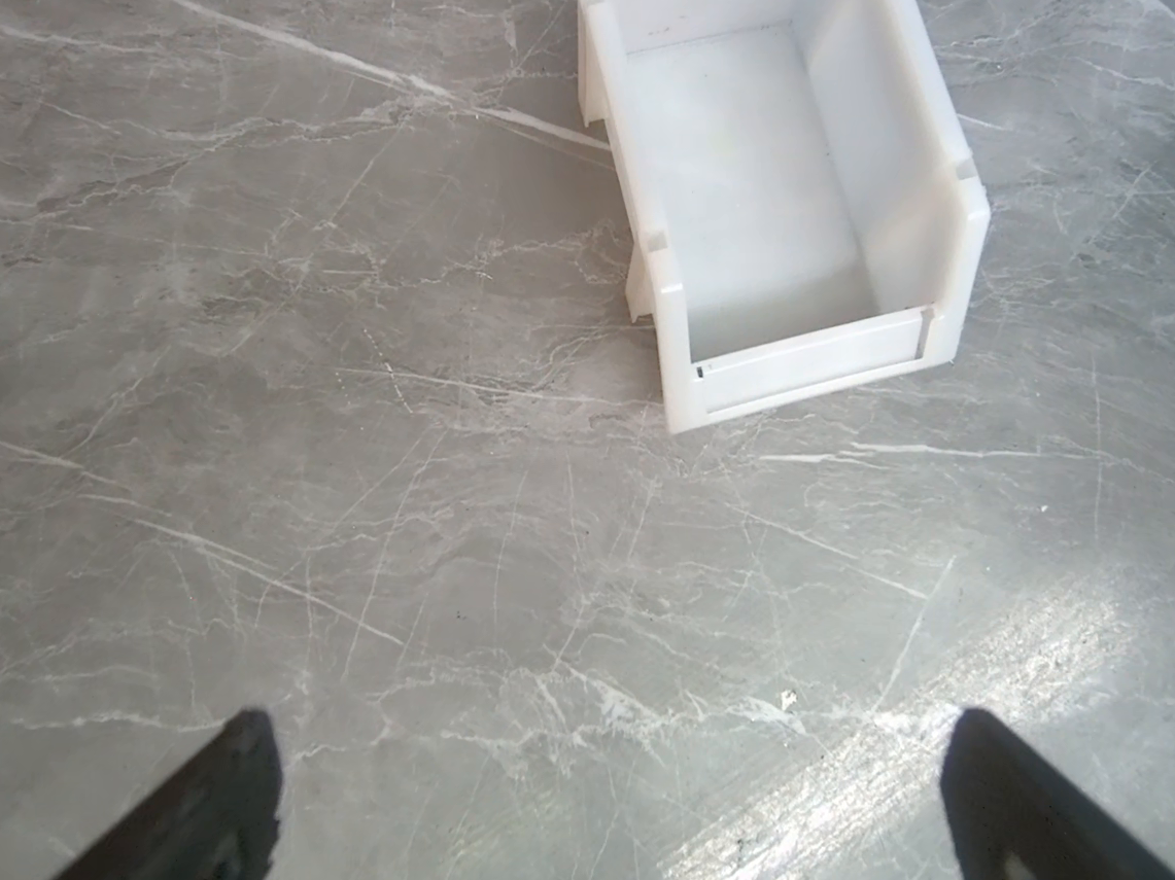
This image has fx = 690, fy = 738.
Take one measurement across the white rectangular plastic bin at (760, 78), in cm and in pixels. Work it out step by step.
Real size ≈ 12.2 cm
Edges: (618, 172), (945, 90)
Size in the image = √((945 − 618)² + (172 − 90)²) = 337 px
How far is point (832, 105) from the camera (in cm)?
31.7
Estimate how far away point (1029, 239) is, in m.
0.33
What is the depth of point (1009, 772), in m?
0.08
